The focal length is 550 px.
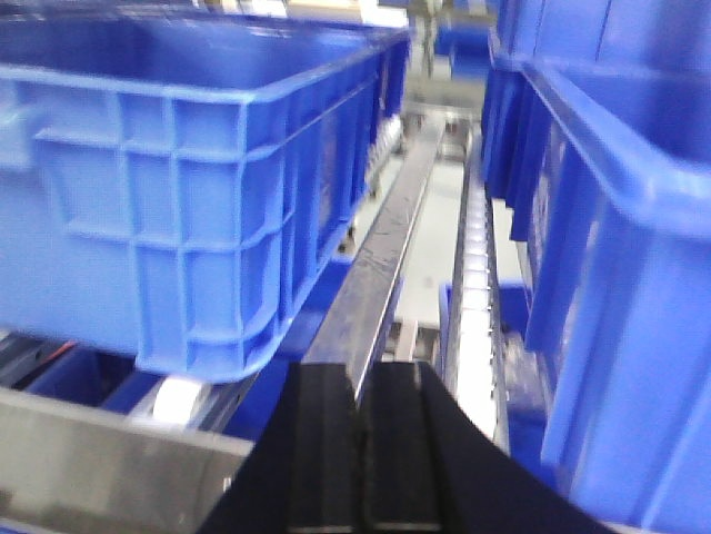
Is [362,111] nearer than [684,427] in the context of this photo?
No

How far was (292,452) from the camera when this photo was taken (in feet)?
0.28

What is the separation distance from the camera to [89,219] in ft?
0.96

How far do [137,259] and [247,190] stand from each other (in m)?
0.07

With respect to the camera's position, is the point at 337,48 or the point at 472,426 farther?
the point at 337,48

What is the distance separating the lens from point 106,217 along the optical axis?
0.29m

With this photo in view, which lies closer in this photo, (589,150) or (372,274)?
(589,150)

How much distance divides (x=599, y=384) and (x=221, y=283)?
0.611 feet

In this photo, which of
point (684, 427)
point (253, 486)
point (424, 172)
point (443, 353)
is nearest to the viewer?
point (253, 486)

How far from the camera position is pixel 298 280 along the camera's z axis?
0.40m

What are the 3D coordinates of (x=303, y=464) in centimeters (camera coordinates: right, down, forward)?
(-0.8, 3.2, 8.3)

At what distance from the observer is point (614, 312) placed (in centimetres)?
21.6

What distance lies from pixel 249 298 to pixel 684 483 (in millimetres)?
221

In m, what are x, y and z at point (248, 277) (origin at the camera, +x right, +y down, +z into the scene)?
(-0.059, 0.015, 0.302)

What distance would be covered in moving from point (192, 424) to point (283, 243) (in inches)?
4.53

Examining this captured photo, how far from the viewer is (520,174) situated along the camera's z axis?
52.6cm

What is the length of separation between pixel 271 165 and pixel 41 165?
112 millimetres

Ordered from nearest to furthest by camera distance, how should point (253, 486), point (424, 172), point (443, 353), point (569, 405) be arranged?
point (253, 486) → point (569, 405) → point (443, 353) → point (424, 172)

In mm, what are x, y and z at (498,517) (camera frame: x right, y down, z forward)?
(17, 33, 69)

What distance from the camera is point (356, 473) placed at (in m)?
0.08

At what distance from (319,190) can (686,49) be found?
43.5cm

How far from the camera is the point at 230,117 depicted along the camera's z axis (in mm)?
255

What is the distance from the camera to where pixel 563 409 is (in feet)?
0.83
